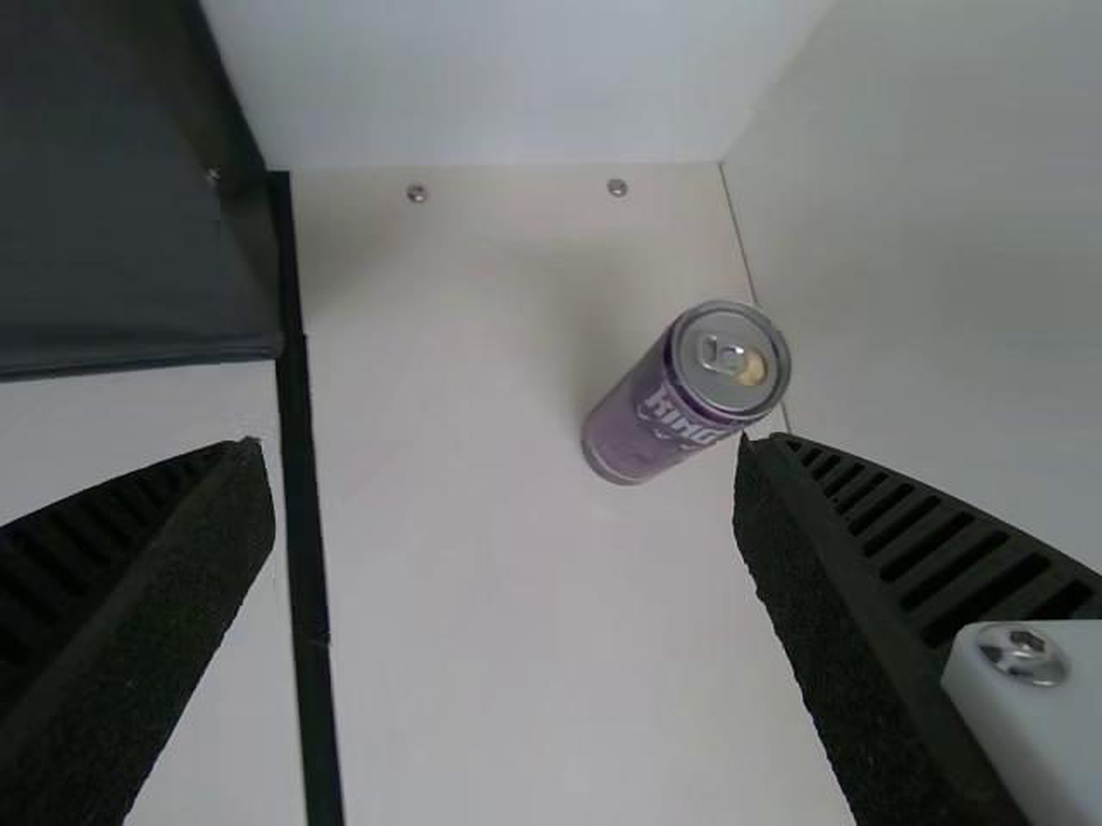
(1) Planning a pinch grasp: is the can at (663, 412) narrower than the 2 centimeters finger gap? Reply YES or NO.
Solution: NO
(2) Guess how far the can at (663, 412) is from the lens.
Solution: 29.9 centimeters
